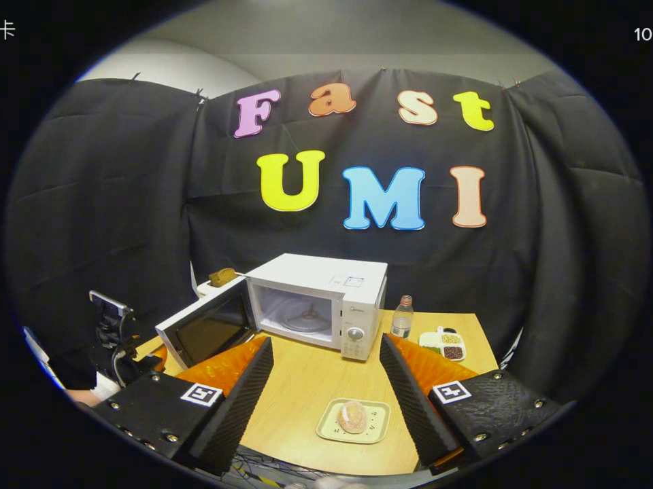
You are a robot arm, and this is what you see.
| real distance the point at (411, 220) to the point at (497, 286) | 54.2 cm |
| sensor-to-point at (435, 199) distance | 79.7 cm |
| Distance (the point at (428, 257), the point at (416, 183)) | 35.3 cm |
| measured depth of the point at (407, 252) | 87.5 cm |
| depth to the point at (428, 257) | 85.1 cm |
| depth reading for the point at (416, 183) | 80.5 cm |
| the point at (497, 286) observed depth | 74.4 cm |
